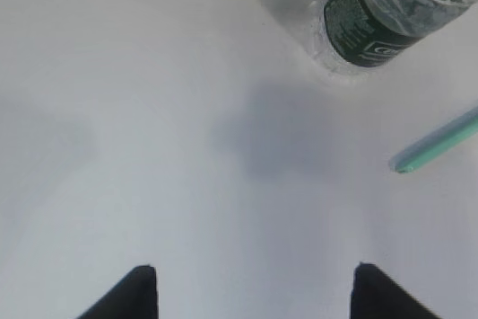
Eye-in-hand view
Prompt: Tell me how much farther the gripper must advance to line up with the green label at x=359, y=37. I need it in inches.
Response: Approx. 7.0 in.

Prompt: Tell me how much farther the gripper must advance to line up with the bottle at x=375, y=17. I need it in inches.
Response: Approx. 6.3 in.

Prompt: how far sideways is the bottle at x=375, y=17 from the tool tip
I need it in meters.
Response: Estimate: 0.067 m right.

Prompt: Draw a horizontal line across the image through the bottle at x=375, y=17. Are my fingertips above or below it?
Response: In the image, the fingertips are below the bottle at x=375, y=17.

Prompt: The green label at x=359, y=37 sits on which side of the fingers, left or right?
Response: I'd say right.

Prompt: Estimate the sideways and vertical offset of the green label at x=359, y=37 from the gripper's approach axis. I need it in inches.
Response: It's 2.5 in right and 2.3 in up in the gripper's frame.

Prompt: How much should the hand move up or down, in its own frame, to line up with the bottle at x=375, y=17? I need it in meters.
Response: The gripper's vertical error to the bottle at x=375, y=17, expressed in its own frame, is 0.069 m up.

